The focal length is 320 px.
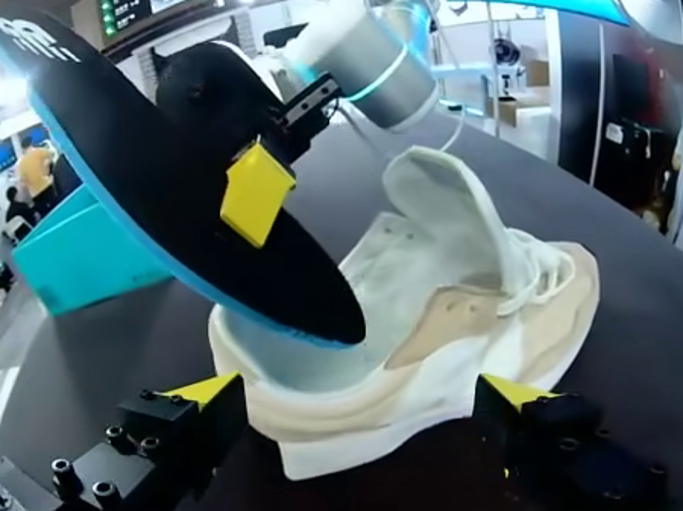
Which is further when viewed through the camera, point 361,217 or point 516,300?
point 361,217

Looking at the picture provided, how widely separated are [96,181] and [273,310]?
2.87 inches

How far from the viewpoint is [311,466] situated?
0.170 m

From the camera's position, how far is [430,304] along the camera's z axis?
13.2 centimetres

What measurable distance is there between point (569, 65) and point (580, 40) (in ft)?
0.623

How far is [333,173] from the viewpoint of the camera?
593mm

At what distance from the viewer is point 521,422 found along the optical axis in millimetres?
67

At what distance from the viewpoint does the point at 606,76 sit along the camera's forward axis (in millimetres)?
1131

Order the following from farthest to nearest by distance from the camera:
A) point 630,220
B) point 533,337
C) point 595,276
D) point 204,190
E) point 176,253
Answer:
point 630,220 → point 595,276 → point 533,337 → point 204,190 → point 176,253

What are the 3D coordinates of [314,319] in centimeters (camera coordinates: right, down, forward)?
(-1.1, 2.5, 12.5)

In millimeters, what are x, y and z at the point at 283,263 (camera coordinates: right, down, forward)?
(-24, 3, 128)

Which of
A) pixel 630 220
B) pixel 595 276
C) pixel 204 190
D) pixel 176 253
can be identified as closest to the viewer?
pixel 176 253

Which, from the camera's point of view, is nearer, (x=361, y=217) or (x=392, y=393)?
(x=392, y=393)

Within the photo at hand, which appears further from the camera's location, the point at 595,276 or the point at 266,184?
the point at 595,276

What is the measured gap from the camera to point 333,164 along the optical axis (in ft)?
2.083

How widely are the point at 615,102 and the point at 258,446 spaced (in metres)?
2.254

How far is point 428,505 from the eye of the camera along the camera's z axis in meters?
0.144

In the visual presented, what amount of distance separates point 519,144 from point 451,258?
6.530 feet

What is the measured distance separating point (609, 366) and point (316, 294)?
236 millimetres

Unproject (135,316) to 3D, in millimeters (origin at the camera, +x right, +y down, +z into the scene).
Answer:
(-269, 78, 351)

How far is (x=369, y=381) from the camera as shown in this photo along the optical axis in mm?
135

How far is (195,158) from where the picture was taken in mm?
117

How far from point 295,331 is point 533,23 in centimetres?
365.1
